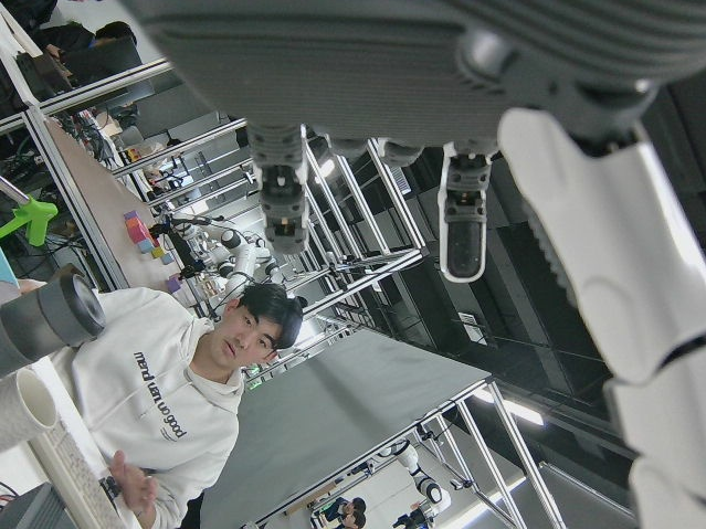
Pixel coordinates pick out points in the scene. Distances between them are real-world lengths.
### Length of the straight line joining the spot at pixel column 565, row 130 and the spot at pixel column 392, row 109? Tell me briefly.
It comes to 3.1 cm.

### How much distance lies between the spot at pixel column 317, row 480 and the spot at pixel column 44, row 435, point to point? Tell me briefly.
approx 148.5 cm

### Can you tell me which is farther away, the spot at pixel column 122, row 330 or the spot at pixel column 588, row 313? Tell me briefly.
The spot at pixel column 122, row 330 sits farther back.

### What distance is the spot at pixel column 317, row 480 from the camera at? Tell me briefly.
Looks like 206.7 cm.

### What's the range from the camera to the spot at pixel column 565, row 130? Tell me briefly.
It's about 7.9 cm away.

